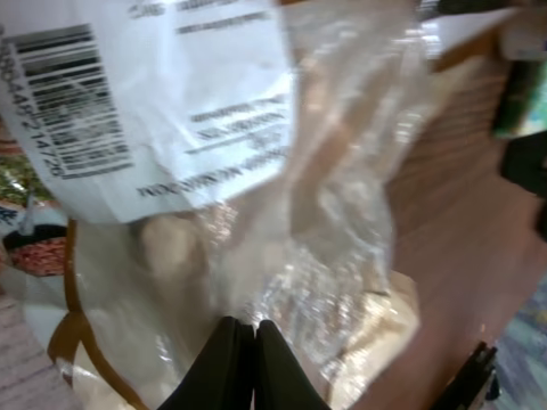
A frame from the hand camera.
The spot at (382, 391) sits 29.4 centimeters from the camera.
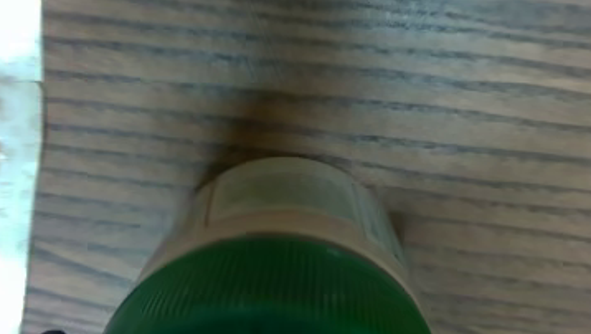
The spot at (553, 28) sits 14.4 centimeters from the camera.
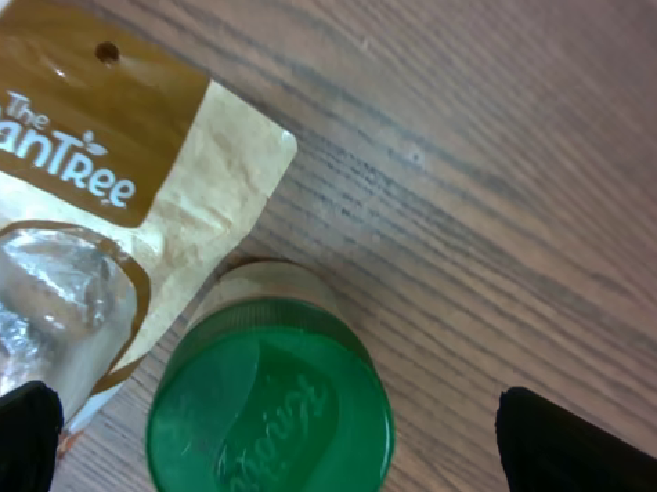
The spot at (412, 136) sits 19.2 centimeters from the camera.
